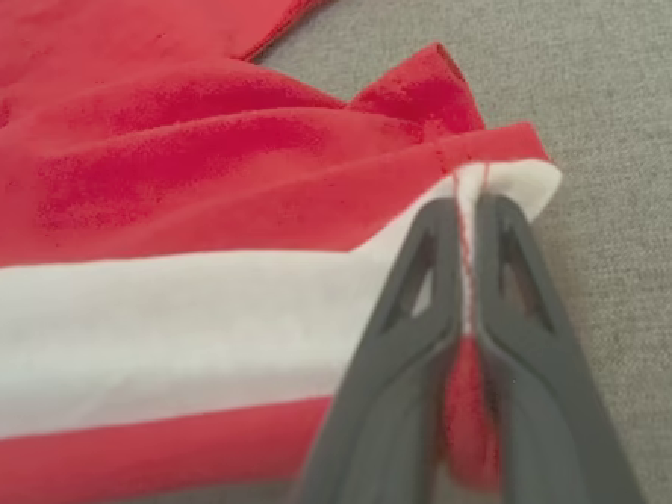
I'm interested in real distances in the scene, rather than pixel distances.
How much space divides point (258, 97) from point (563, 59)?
0.088 meters

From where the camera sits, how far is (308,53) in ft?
0.832

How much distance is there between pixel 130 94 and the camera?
207mm

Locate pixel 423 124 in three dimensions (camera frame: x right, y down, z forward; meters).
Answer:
(0.023, -0.033, 0.191)

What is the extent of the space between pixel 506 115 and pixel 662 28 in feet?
0.190

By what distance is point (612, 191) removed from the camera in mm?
173

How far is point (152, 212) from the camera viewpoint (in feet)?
0.618

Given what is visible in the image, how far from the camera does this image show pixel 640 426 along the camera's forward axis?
0.138 meters

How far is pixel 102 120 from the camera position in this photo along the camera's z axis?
0.205 m

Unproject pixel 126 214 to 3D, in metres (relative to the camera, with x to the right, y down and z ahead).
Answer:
(-0.048, -0.010, 0.192)

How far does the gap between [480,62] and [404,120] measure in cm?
4.6

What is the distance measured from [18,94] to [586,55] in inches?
6.71

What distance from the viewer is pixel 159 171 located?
19.1cm

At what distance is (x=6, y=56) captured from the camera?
0.275 meters

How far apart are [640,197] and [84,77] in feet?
0.582

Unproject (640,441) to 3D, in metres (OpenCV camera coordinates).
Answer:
(0.058, 0.036, 0.136)

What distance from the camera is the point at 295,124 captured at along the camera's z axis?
189mm
